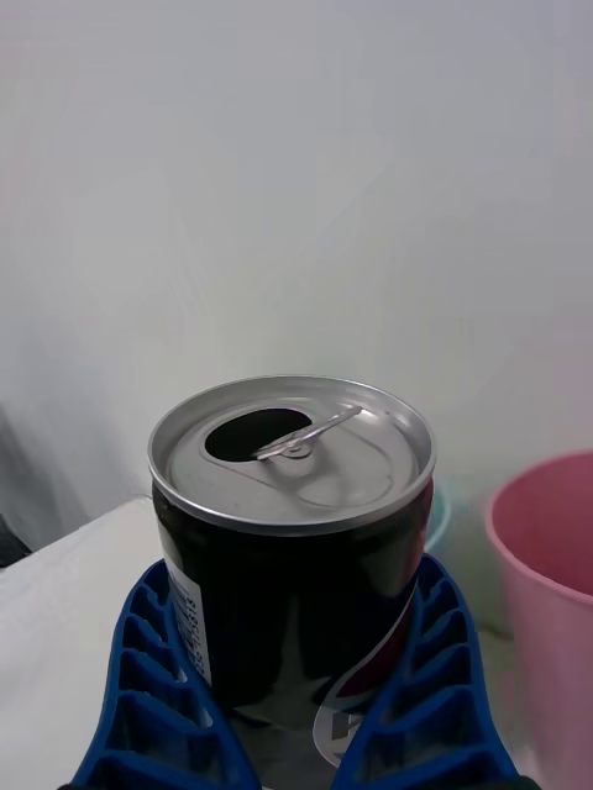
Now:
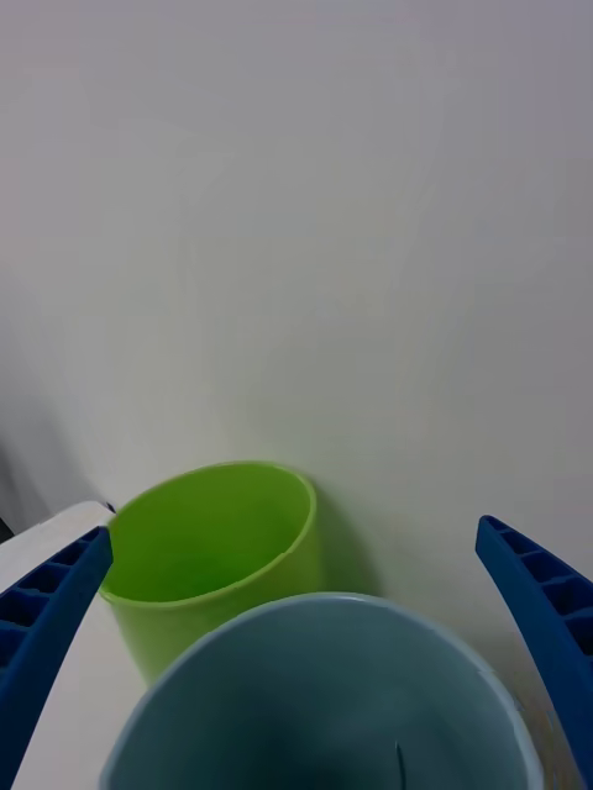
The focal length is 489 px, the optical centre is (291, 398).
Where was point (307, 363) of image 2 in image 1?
[321, 339]
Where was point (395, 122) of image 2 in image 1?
[365, 191]
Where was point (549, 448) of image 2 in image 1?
[462, 365]
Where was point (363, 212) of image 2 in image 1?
[351, 240]
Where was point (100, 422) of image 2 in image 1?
[156, 420]
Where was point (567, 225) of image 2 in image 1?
[452, 238]
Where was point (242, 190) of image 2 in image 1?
[277, 232]
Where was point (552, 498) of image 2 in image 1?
[469, 396]
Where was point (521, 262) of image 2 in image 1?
[434, 259]
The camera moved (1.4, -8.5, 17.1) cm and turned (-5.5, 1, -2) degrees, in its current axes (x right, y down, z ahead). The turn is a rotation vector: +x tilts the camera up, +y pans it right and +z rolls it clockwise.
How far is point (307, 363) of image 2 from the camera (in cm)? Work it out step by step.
In image 1: (321, 339)
Lens distortion: small
Without the rotation = (321, 339) rotated by (5.5, -1, 2) degrees = (316, 292)
Disparity in y = 292 - 363 = -71 px
Pixels from centre = 292 - 398 = -106 px
Depth = (focal length * move down - pixels from centre * move ahead) / disparity = (489 * (-8.5) - (-106) * 17.1) / (-71) = (-4156.5 - (-1812.6)) / (-71) = -2343.9 / (-71) = 33.0 cm
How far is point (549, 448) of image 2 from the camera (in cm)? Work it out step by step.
In image 1: (462, 365)
Lens distortion: small
Without the rotation = (462, 365) rotated by (5.5, -1, 2) degrees = (456, 324)
Disparity in y = 324 - 448 = -124 px
Pixels from centre = 324 - 398 = -74 px
Depth = (focal length * move down - pixels from centre * move ahead) / disparity = (489 * (-8.5) - (-74) * 17.1) / (-124) = (-4156.5 - (-1265.4)) / (-124) = -2891.1 / (-124) = 23.3 cm
